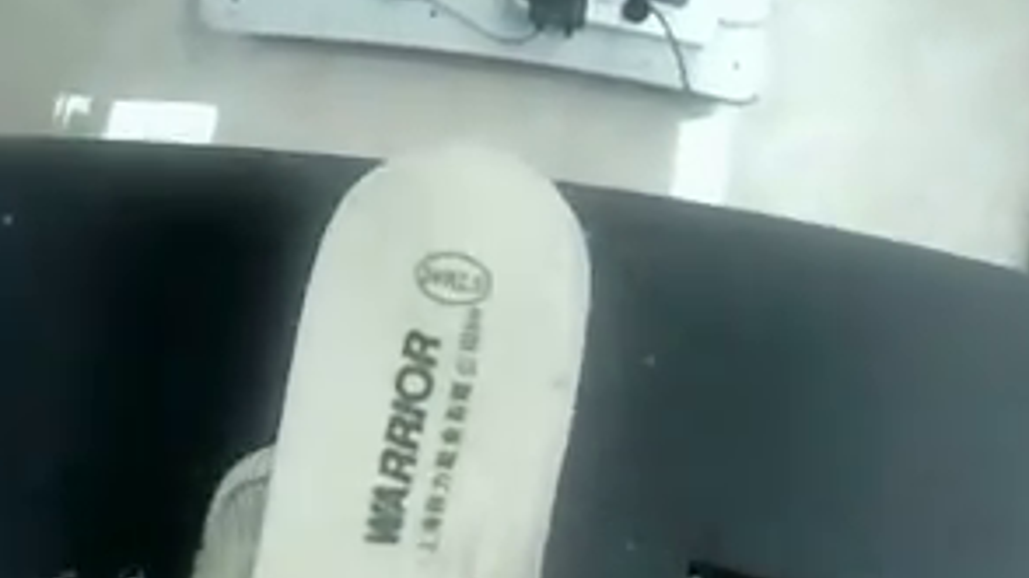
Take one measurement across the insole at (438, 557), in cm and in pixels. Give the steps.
Physical size: about 6.8 cm
Edges: (260, 533), (538, 571)
Size in the image = sqrt((538 - 260)^2 + (571 - 533)^2) = 281 px
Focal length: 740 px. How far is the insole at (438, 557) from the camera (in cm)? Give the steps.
Depth = focal length * physical size / size in the image = 740 * 6.8 / 281 = 17.9 cm
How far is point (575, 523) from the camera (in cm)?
32.5
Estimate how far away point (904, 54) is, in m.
0.938
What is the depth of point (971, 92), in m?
0.936
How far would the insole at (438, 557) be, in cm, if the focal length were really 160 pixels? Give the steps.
Depth = focal length * physical size / size in the image = 160 * 6.8 / 281 = 3.9 cm
